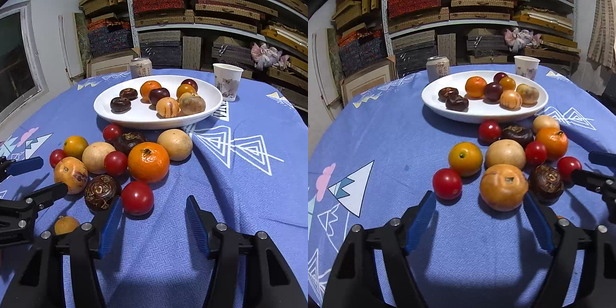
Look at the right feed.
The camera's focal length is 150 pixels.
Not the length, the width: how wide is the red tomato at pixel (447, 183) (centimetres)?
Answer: 2.8
